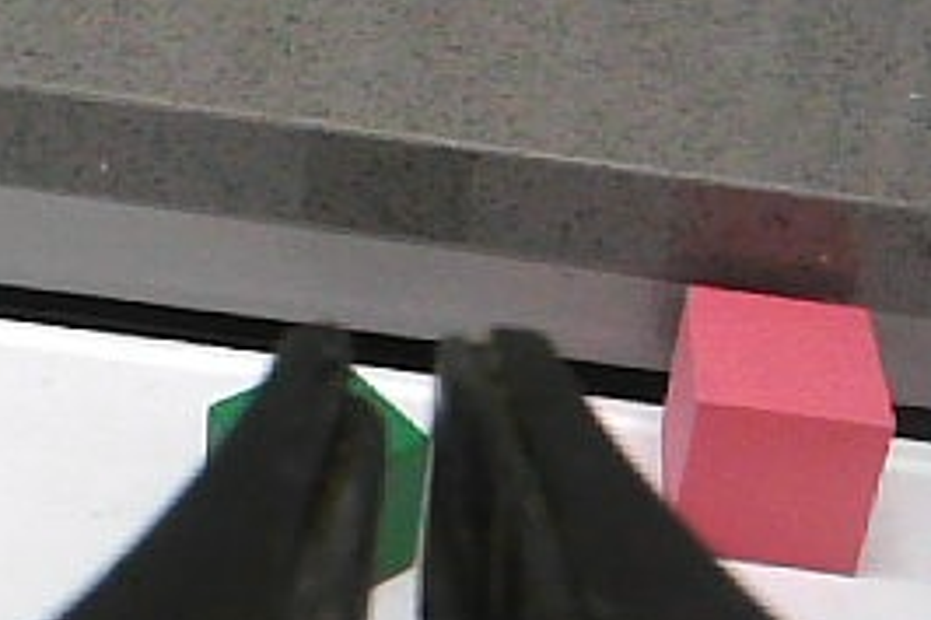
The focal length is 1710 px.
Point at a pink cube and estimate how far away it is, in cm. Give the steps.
Location: (778, 401)
Endpoints: (760, 562), (795, 302)
Size in pixels = √((795 − 760)² + (562 − 302)²) = 262 px
Actual size ≈ 8.2 cm
Distance = focal length × actual size / size in pixels = 1710 × 8.2 / 262 = 53.5 cm
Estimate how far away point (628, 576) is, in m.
0.084
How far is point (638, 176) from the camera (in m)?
0.565
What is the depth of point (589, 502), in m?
0.092
